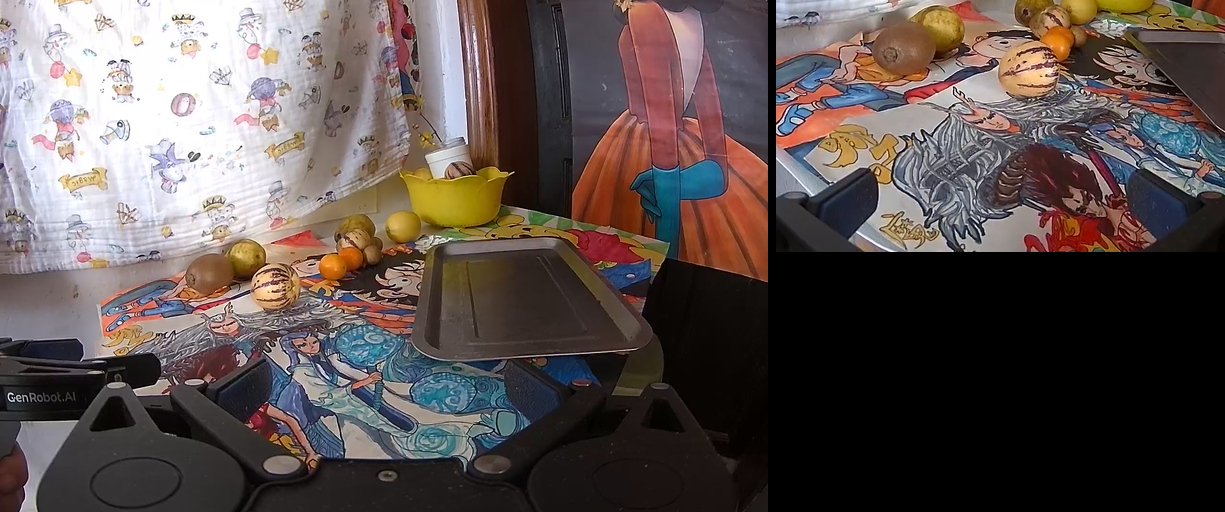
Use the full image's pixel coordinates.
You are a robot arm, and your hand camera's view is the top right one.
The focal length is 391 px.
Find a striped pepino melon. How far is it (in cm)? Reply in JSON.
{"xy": [1029, 70], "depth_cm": 31.6}
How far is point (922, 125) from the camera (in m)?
0.272
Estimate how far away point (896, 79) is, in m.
0.354
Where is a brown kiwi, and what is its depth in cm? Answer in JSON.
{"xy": [903, 48], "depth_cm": 33.9}
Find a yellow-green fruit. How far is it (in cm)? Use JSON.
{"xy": [940, 28], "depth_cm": 39.3}
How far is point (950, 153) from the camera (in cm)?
24.1
